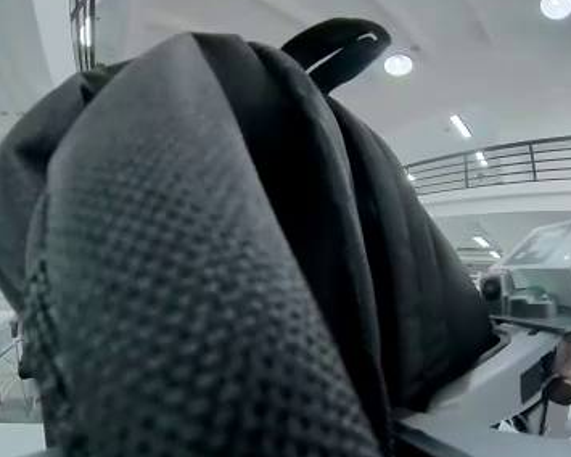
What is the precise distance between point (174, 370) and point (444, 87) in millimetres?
5502

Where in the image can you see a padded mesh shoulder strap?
[234,411]

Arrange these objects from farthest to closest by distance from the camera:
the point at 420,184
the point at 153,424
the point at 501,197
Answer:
the point at 420,184 > the point at 501,197 > the point at 153,424

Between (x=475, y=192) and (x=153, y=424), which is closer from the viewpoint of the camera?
(x=153, y=424)

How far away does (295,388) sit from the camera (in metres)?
0.07

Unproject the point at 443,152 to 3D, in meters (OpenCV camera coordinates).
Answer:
(3.268, -1.747, 4.713)

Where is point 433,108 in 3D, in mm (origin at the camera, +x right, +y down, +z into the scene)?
(2829, -2471, 4333)

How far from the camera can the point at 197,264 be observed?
0.08 meters

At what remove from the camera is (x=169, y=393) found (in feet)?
0.19

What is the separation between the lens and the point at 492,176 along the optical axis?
12.136ft

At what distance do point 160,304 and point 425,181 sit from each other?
5.82 metres

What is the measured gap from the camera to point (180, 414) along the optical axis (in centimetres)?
5.5

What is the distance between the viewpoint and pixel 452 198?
4.08 metres

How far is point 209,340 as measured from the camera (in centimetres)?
6.8

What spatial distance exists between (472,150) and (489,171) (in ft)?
1.78

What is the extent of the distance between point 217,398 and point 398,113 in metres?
5.95

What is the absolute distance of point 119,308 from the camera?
0.221 feet

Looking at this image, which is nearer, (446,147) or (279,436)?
(279,436)
